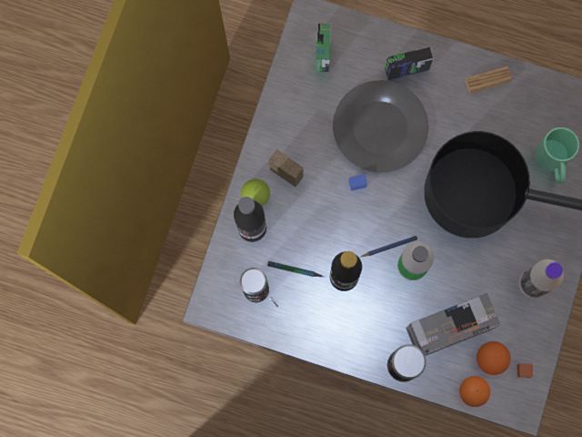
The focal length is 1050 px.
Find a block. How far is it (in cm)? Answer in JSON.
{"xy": [488, 79], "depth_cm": 221.9}
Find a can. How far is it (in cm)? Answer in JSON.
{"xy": [255, 285], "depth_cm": 202.6}
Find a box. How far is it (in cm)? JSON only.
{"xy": [323, 47], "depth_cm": 218.5}
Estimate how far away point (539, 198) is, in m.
2.071
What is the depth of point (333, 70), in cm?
225.0
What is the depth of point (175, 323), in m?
2.757
